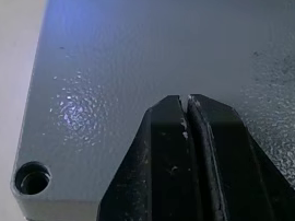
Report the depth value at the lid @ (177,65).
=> Around 115 mm
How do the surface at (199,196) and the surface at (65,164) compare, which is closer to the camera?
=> The surface at (199,196)
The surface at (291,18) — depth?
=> Around 126 mm
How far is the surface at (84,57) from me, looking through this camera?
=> Around 114 mm
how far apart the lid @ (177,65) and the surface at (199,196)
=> Around 55 mm
